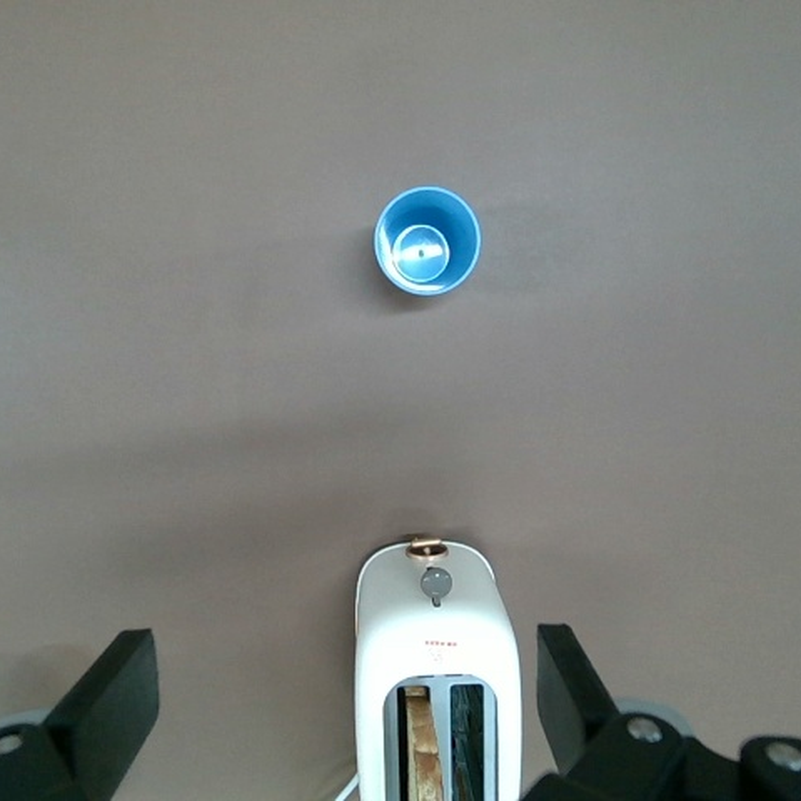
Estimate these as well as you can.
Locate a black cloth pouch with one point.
The camera can't see the black cloth pouch from here.
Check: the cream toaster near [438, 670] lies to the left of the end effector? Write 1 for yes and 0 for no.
0
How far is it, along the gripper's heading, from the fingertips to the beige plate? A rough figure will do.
I don't see a beige plate.
